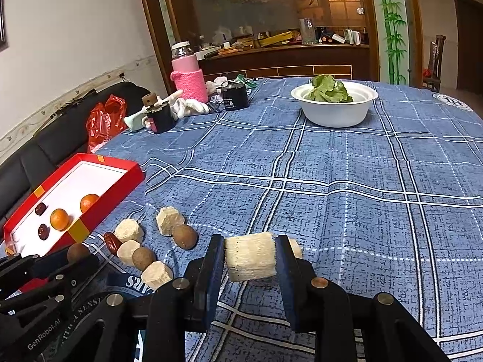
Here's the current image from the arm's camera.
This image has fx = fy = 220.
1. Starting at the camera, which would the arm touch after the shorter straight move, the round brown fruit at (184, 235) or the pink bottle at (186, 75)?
The round brown fruit.
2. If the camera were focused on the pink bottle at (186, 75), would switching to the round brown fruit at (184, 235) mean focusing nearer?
Yes.
